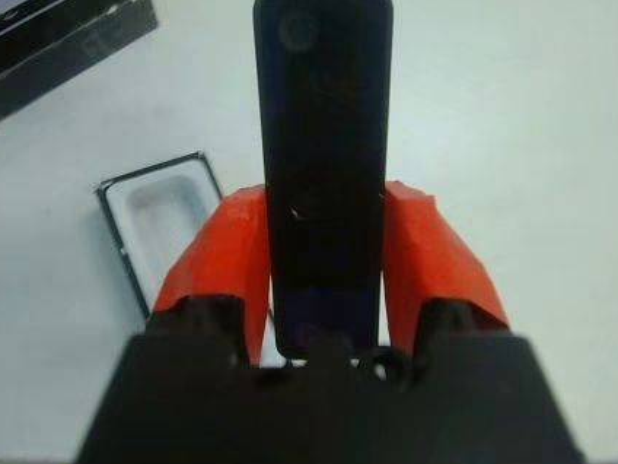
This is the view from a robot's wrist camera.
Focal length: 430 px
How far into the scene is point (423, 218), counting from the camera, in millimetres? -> 96 mm
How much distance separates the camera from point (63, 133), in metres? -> 0.204 m
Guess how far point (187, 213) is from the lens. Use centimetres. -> 19.8 cm
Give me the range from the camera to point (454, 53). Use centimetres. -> 25.1 cm
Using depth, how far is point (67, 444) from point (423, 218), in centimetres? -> 17.3 cm
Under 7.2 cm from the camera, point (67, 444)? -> no
